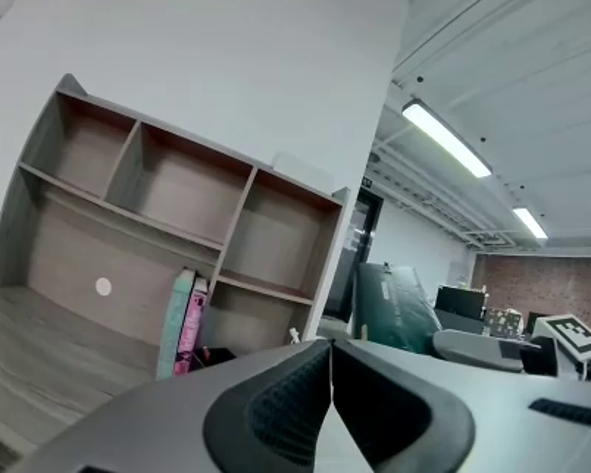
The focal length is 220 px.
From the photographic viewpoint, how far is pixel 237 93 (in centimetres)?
63.9

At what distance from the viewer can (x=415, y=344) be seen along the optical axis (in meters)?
0.152

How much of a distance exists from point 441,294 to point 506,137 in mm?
1905

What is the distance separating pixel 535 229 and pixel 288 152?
3.826m

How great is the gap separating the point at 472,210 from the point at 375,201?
1.723 m

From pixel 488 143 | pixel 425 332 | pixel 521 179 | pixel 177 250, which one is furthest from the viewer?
pixel 521 179

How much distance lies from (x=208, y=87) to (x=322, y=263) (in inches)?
25.41

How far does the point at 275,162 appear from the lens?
65.9 centimetres

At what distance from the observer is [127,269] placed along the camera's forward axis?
54.4 cm

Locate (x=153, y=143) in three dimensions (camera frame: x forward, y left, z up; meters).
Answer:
(0.554, 0.400, 0.255)

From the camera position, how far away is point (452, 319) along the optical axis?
1.897 m

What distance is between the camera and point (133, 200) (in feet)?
1.829

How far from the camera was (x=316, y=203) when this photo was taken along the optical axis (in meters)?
0.644

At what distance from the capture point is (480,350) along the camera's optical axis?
0.126 m

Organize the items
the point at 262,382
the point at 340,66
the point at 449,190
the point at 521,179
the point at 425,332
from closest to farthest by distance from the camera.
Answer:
the point at 262,382 → the point at 425,332 → the point at 340,66 → the point at 521,179 → the point at 449,190

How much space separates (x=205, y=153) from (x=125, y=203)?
0.833 ft

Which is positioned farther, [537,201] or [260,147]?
[537,201]

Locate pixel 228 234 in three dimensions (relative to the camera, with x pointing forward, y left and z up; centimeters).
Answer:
(50.3, 15.2, 0.5)

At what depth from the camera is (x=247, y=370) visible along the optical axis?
0.257ft

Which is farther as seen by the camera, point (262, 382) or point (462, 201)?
point (462, 201)

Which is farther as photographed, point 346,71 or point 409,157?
point 409,157

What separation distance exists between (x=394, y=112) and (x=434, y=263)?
3.312m

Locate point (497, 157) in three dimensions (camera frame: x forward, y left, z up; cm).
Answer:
(187.1, -231.9, 94.2)
